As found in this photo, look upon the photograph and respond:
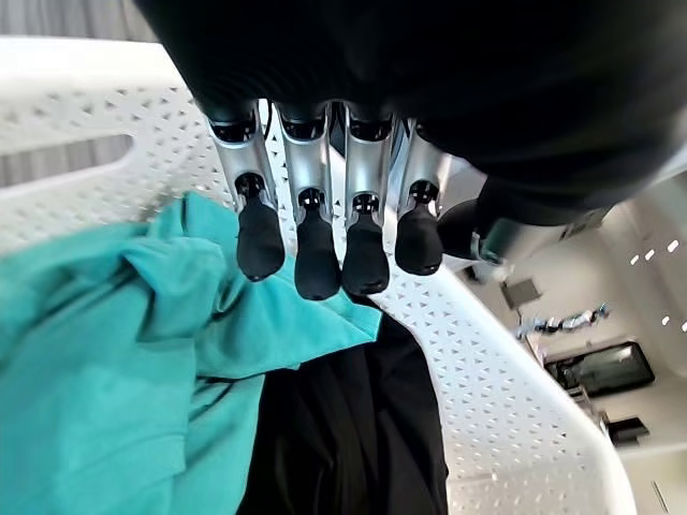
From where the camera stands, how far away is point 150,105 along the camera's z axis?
0.171 meters

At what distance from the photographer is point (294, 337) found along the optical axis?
207 mm

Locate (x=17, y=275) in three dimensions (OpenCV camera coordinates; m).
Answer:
(-0.164, -0.001, 0.165)

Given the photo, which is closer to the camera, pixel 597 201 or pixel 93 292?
pixel 597 201

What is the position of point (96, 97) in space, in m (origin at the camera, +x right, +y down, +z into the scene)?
(-0.116, -0.083, 0.153)

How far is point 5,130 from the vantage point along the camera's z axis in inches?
5.49

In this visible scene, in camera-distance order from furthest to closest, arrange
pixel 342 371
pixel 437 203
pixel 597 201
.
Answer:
pixel 342 371 > pixel 437 203 > pixel 597 201

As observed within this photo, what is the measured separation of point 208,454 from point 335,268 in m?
0.141

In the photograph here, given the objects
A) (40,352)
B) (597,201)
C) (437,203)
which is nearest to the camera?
(597,201)

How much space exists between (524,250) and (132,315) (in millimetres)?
188

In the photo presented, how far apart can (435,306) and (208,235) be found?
0.154m

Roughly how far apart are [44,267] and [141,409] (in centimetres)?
8.7

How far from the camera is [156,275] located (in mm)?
178

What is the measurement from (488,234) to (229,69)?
6.8 cm

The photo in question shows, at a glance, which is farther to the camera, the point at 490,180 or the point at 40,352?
the point at 40,352

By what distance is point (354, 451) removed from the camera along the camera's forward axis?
0.190 metres

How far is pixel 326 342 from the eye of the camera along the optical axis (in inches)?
8.42

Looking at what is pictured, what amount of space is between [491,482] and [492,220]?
0.284 metres

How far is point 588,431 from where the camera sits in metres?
0.227

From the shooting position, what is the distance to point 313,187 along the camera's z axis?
0.398ft

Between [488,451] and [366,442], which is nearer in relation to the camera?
[366,442]

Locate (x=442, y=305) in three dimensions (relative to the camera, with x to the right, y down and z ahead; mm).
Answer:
(62, 18, 222)

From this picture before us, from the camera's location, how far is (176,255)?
18.6 cm
